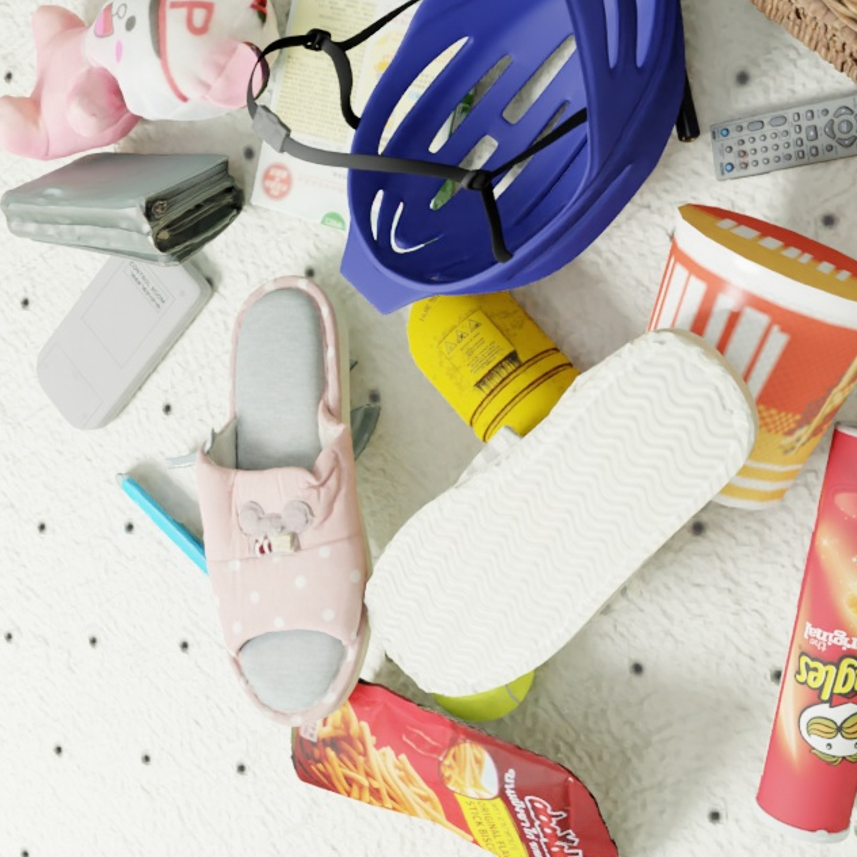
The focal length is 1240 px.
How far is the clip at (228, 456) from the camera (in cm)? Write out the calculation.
Edge pixels: (162, 505), (380, 394)
Actual size across the line of sight ≈ 16.0 cm
Apparent size = √((380 − 162)² + (505 − 394)²) = 245 px
Distance from the camera = focal length × actual size / apparent size = 1240 × 16.0 / 245 = 81.0 cm
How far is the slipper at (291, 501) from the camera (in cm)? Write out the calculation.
Edge pixels: (255, 291), (311, 727)
Actual size across the line of sight ≈ 26.3 cm
Apparent size = √((311 − 255)² + (727 − 291)²) = 440 px
Distance from the camera = focal length × actual size / apparent size = 1240 × 26.3 / 440 = 74.1 cm
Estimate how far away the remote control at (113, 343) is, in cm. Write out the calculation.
Edge pixels: (193, 261), (68, 423)
Actual size across the line of sight ≈ 14.3 cm
Apparent size = √((193 − 68)² + (423 − 261)²) = 205 px
Distance from the camera = focal length × actual size / apparent size = 1240 × 14.3 / 205 = 86.5 cm
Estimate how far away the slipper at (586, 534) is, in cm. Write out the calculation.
Edge pixels: (397, 666), (725, 361)
Actual size across the line of sight ≈ 23.1 cm
Apparent size = √((725 − 397)² + (666 − 361)²) = 448 px
Distance from the camera = focal length × actual size / apparent size = 1240 × 23.1 / 448 = 63.9 cm
